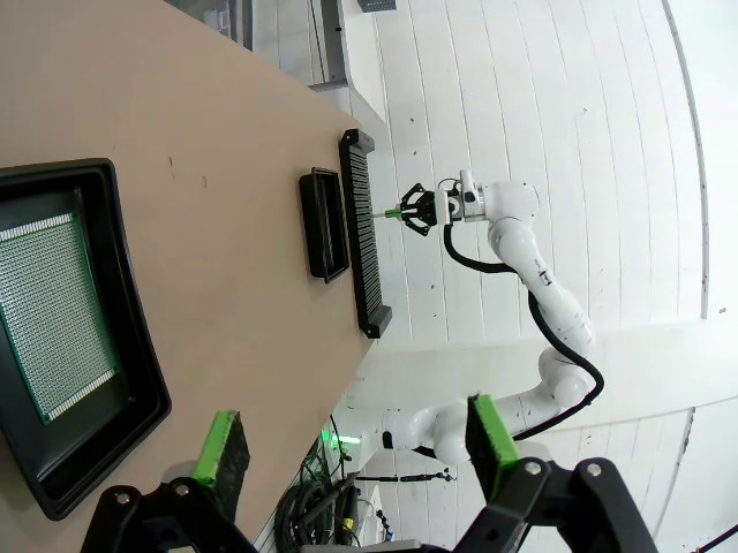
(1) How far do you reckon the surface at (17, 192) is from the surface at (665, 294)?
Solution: The distance is about 2462 mm.
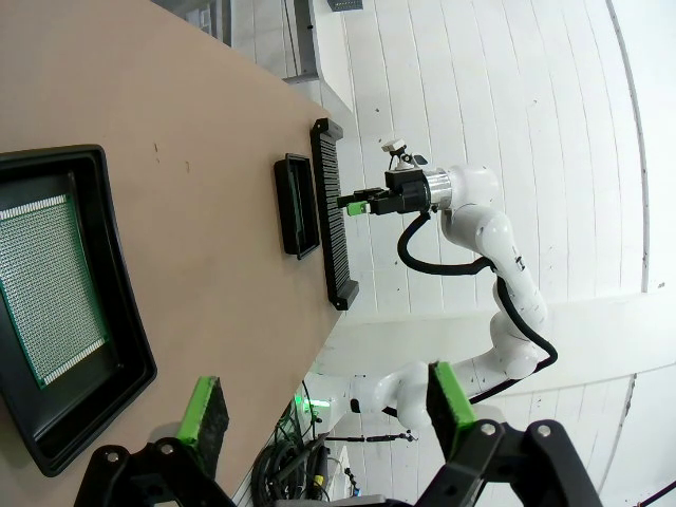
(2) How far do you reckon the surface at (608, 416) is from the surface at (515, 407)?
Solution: The distance is about 732 mm.
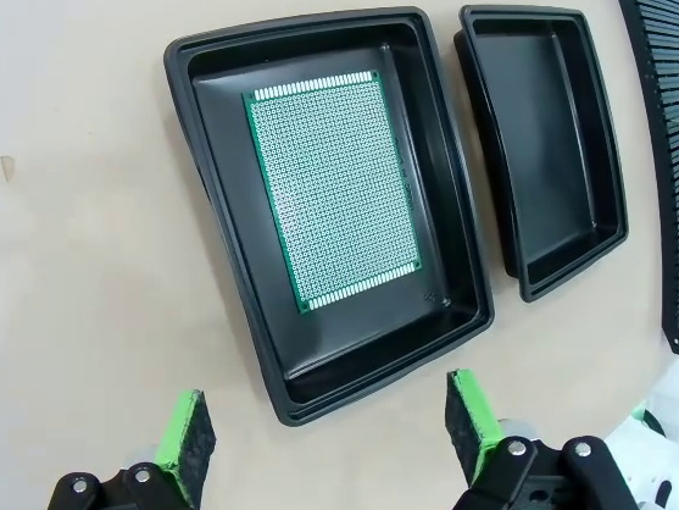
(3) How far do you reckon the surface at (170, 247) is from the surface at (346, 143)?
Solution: The distance is about 105 mm.
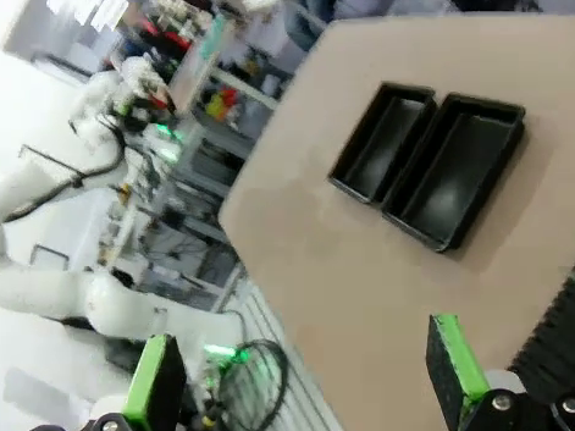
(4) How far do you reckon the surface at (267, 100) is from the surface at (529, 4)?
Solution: The distance is about 1665 mm.
